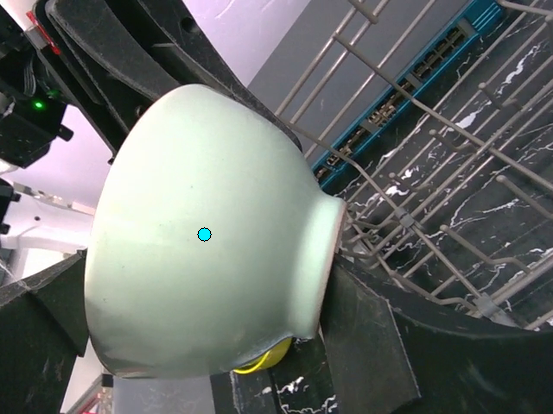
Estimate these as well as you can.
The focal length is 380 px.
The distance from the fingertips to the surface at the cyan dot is 4.7 centimeters.
